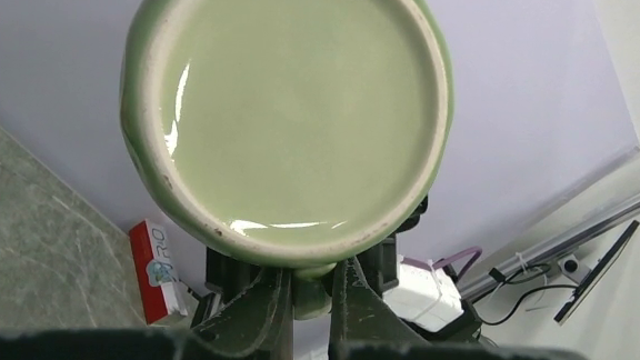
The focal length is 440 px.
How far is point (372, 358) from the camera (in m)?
0.033
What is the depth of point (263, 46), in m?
0.098
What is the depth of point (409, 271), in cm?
46.5
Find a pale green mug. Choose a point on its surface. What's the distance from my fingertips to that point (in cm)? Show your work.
Where the fingertips would meet: pixel (320, 255), depth ≈ 14.9 cm
Pale green mug: pixel (288, 79), depth ≈ 10.1 cm
Ahead = object depth − fingertip depth = 10.1 − 14.9 = -4.8 cm
Right of the fingertips ≈ -0.5 cm
Down from the fingertips ≈ -4.6 cm
Straight-line distance = √(ahead² + right² + down²) = √((-4.8)² + (-0.5)² + (-4.6)²) = 6.7 cm
